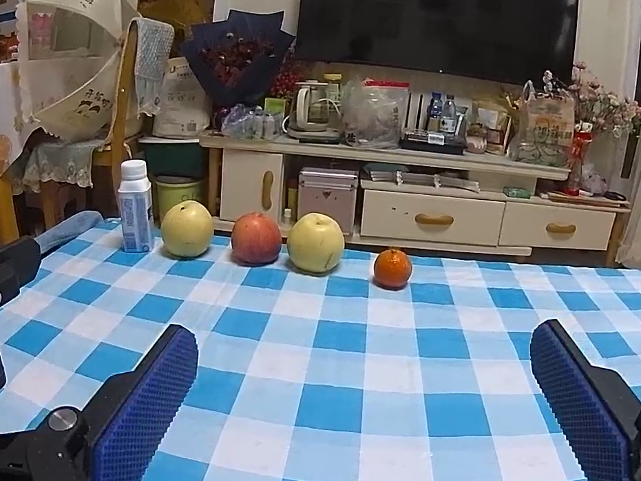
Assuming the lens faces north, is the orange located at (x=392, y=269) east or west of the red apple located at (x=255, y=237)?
east

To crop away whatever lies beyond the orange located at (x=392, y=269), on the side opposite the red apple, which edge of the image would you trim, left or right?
right

